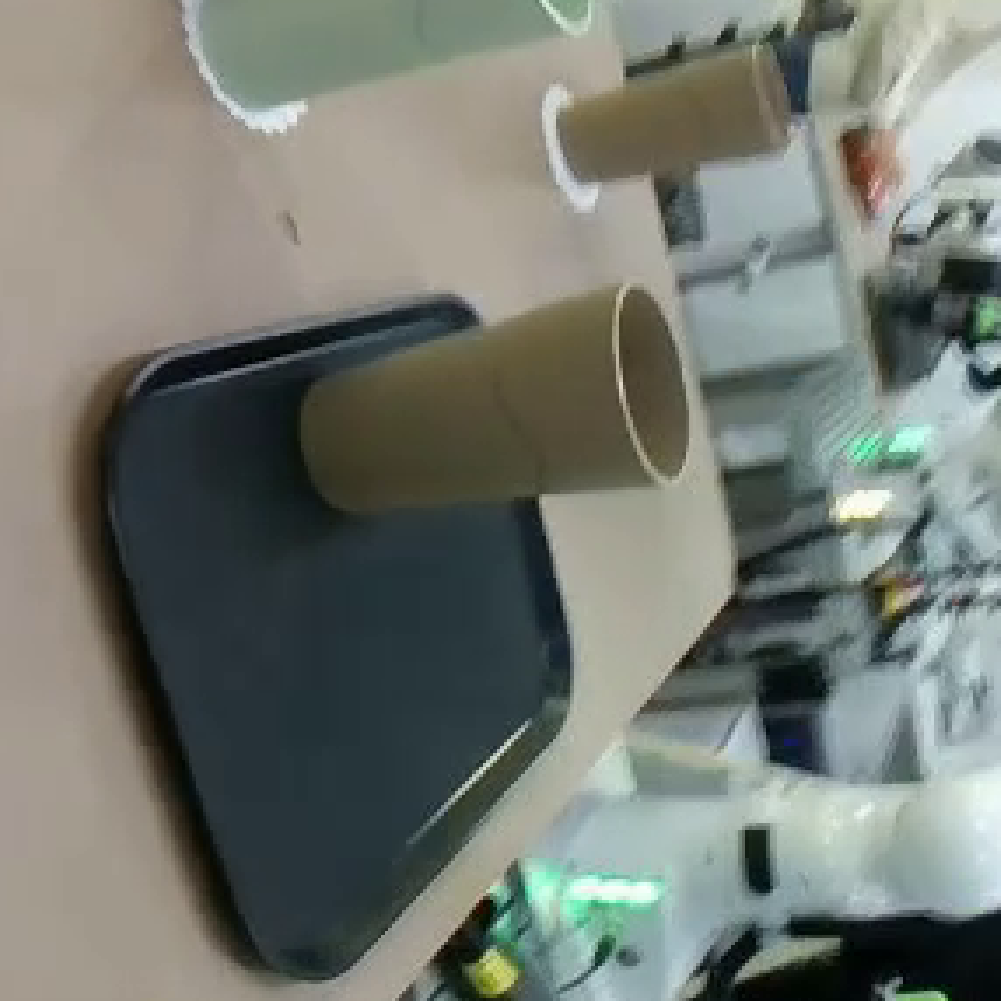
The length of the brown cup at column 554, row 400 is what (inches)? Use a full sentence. At its longest, the brown cup at column 554, row 400 measures roughly 6.7 in.
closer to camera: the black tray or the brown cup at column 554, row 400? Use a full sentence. Weighing the black tray against the brown cup at column 554, row 400 for camera distance, the nearer is the brown cup.
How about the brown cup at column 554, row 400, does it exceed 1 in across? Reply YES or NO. YES.
